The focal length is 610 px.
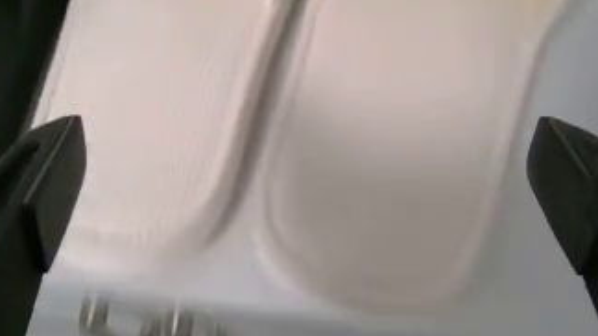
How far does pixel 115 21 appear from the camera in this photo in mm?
265

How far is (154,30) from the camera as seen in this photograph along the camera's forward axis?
0.26 m

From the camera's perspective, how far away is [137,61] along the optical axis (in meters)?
0.25

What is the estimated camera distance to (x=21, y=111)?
0.29 metres

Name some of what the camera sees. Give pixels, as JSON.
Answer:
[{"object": "cream slippers", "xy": [310, 39]}]

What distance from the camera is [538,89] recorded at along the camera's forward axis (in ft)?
0.85

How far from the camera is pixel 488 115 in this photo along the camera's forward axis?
9.61 inches
